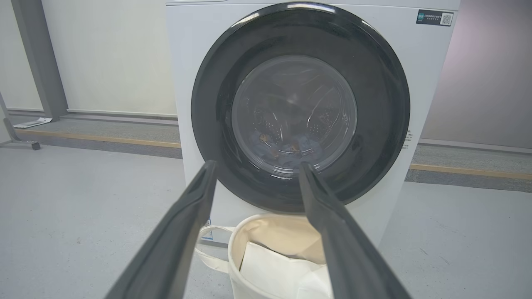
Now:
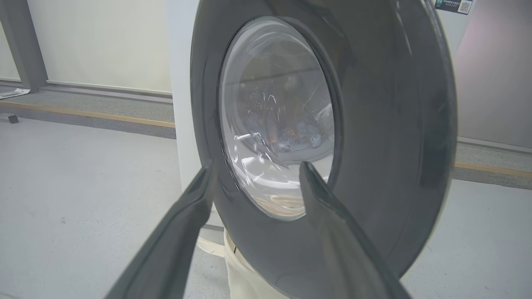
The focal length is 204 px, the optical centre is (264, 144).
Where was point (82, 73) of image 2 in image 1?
[99, 101]
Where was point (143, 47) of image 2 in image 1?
[154, 74]
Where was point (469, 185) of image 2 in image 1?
[486, 193]
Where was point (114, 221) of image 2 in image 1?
[125, 240]
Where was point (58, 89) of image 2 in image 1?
[77, 116]
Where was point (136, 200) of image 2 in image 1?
[147, 220]
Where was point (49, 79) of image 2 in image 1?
[69, 108]
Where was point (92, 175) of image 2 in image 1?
[107, 197]
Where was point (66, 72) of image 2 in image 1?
[84, 101]
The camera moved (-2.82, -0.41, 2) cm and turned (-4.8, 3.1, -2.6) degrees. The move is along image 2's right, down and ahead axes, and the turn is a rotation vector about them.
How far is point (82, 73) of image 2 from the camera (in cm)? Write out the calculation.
Same point in image 1: (99, 101)
Lens distortion: too large to triangulate
Depth ≈ 167.5 cm
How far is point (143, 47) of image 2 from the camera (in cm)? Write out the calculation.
Same point in image 1: (154, 74)
Lens distortion: small
With the camera's turn undone = (154, 74) rotated by (4.8, -3.1, 2.6) degrees = (139, 46)
Parallax in x = 139 − 143 = -4 px, too small to triangulate
Depth ≈ 150.9 cm
